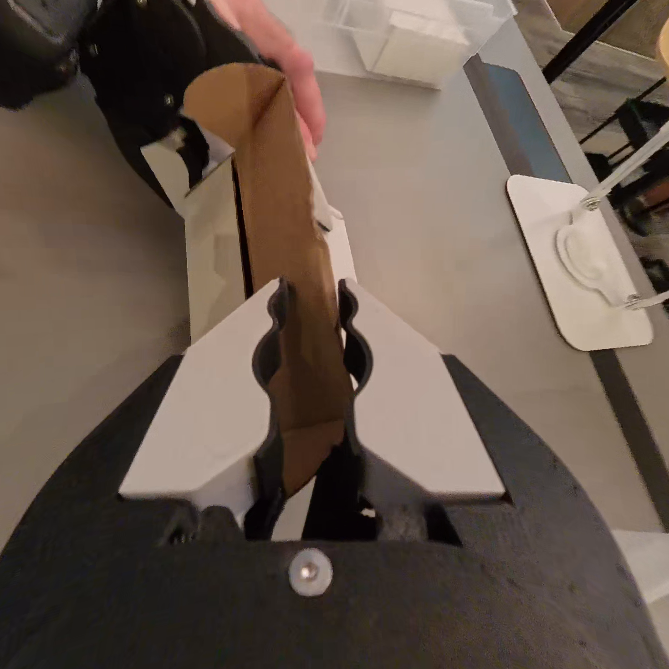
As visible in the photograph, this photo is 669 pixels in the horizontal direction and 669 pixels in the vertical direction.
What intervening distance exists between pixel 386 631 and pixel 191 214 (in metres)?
0.23

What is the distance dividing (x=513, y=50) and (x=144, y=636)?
0.79 m

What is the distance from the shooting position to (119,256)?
24.4 centimetres

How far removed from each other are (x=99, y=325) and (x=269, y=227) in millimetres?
145

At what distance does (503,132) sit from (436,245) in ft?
0.81

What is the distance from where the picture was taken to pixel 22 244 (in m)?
0.22

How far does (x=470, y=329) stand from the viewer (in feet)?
1.17

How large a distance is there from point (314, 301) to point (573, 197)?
1.677 feet

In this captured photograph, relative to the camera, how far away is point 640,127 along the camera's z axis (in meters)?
1.56

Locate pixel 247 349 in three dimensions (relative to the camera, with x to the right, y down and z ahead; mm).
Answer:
(-23, 3, 95)

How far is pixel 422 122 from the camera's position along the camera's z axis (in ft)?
1.41

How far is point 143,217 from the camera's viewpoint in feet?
0.85

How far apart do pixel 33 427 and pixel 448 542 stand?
0.23 metres

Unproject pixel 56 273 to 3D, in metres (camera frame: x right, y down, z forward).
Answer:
(-0.181, -0.041, 0.225)

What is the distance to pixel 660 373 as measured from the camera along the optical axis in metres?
0.46

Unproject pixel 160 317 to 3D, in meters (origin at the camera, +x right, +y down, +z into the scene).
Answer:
(-0.121, -0.014, 0.244)

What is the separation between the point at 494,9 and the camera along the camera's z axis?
0.39 metres

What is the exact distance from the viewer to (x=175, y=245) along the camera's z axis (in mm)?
263
